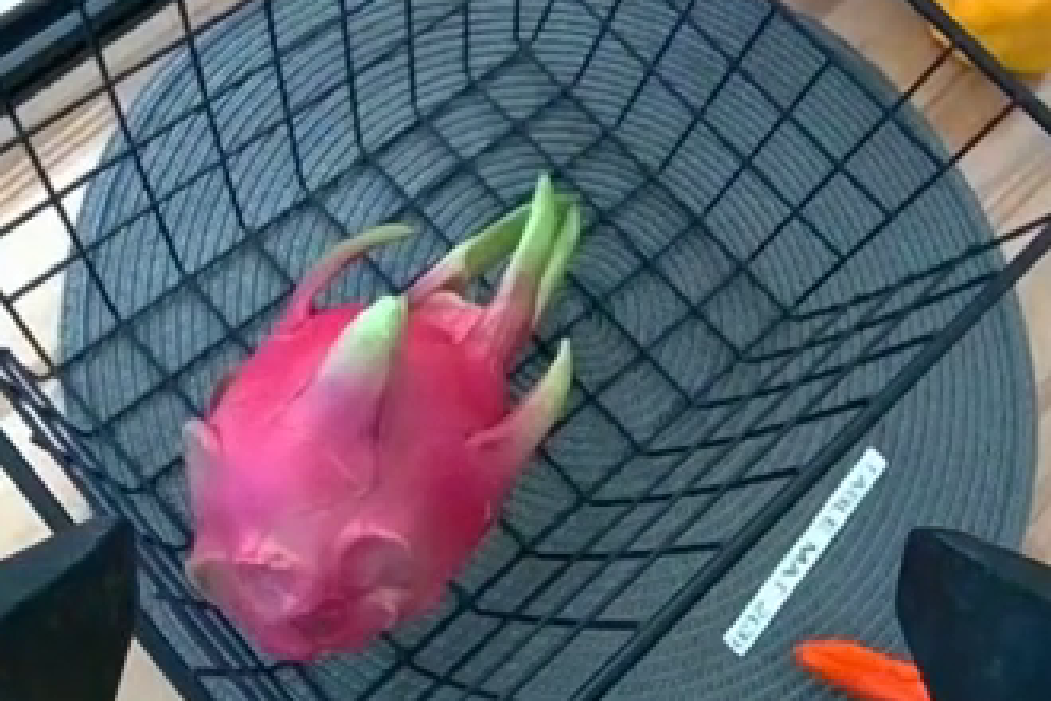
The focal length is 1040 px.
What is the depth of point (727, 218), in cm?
41.9
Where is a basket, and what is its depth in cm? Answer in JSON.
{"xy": [243, 144], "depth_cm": 37.1}
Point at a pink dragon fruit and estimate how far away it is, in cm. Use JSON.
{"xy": [358, 450], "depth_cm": 27.2}
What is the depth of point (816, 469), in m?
0.253
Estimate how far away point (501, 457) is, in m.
0.298
